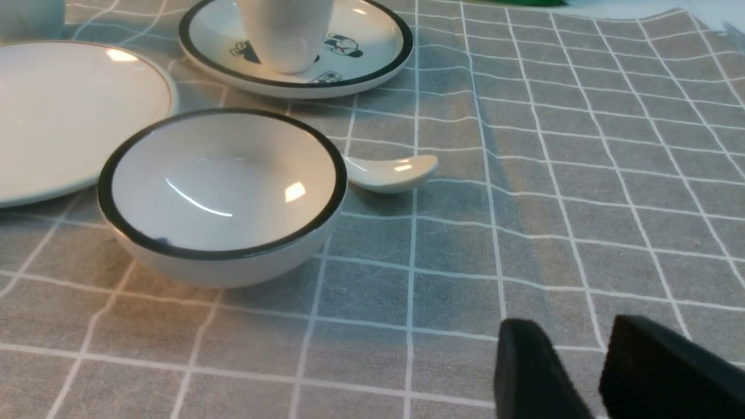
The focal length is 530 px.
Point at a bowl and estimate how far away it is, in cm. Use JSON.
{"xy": [223, 181], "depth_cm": 28.7}
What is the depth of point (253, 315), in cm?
25.7
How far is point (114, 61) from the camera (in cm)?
38.4
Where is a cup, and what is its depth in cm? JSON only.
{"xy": [286, 24], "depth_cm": 37.9}
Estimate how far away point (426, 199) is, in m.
0.33
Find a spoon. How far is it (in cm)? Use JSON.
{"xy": [384, 176], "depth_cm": 31.9}
